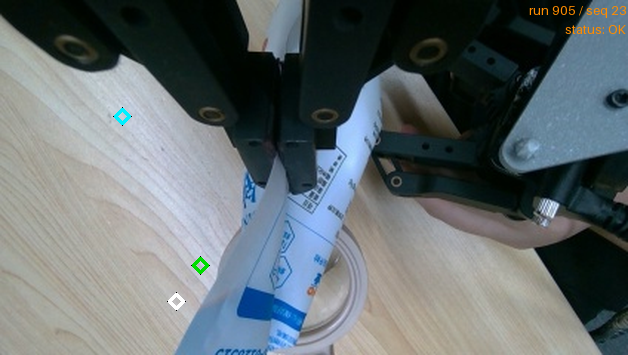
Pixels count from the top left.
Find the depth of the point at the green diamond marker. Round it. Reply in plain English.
Somewhere near 26 centimeters.
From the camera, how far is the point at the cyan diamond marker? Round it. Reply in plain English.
I'd say 25 centimeters.
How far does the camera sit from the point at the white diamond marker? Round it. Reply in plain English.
Somewhere near 26 centimeters.
